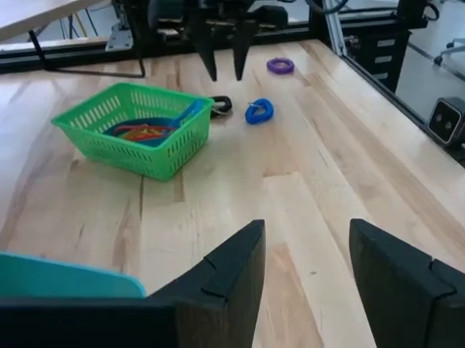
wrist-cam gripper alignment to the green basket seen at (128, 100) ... left by 22 centimetres, then up by 0 centimetres
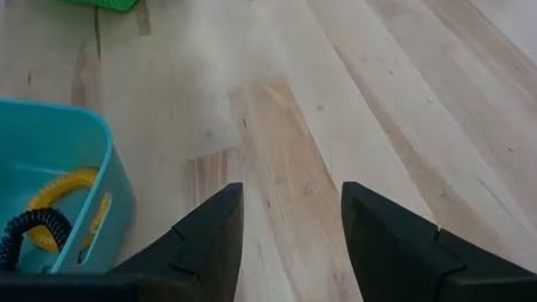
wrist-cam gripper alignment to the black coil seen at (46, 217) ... left by 12 centimetres, then down by 5 centimetres
